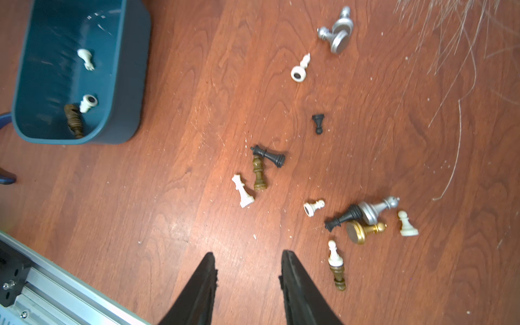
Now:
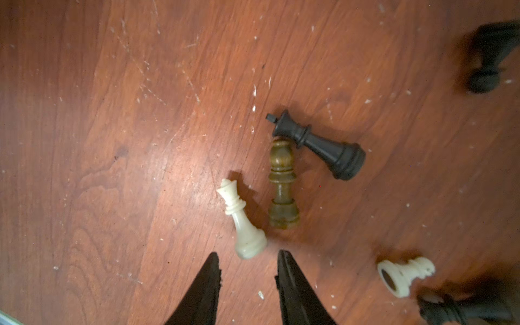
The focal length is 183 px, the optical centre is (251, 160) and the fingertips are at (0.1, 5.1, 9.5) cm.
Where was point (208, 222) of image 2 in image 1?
[228, 197]
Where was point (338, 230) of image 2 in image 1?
[285, 193]
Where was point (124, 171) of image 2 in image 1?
[189, 179]
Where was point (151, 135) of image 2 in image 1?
[203, 161]
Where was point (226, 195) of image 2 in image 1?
[235, 181]
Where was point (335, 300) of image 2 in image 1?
[290, 232]
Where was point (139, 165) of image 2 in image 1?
[196, 175]
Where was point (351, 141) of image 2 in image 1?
[281, 154]
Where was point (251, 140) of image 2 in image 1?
[245, 158]
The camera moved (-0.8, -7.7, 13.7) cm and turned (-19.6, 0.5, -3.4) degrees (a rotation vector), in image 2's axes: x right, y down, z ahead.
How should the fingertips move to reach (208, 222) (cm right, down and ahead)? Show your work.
Match in image 1: (228, 197)
Lens distortion: small
With the camera's turn undone = (228, 197) rotated by (19.6, -0.5, 3.4) degrees = (226, 132)
Disparity in y = 132 − 222 = -90 px
Pixels from centre = 132 − 160 = -28 px
Depth = (focal length × move down − pixels from centre × move ahead) / disparity = (183 × (-7.7) − (-28) × 13.7) / (-90) = (-1409.1 − (-383.6)) / (-90) = -1025.5 / (-90) = 11.4 cm
Right of the camera ≈ -2.7 cm
Down from the camera ≈ 3.6 cm
From the fingertips = (right, down, depth) − fingertips = (-2.7, 3.6, 11.4) − (0.1, 5.1, 9.5) = (-2.8, -1.5, 1.9) cm
Would the fingertips close on that exact spot? no
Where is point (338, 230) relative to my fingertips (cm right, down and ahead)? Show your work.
Match in image 1: (285, 193)
Lens distortion: small
With the camera's turn undone = (285, 193) rotated by (19.6, -0.5, 3.4) degrees = (283, 132)
Disparity in y = 132 − 230 = -98 px
Pixels from centre = 132 − 160 = -28 px
Depth = (focal length × move down − pixels from centre × move ahead) / disparity = (183 × (-7.7) − (-28) × 13.7) / (-98) = (-1409.1 − (-383.6)) / (-98) = -1025.5 / (-98) = 10.5 cm
Right of the camera ≈ 5.0 cm
Down from the camera ≈ 3.8 cm
From the fingertips = (right, down, depth) − fingertips = (5.0, 3.8, 10.5) − (0.1, 5.1, 9.5) = (4.9, -1.3, 1.0) cm
Would the fingertips close on that exact spot? maybe
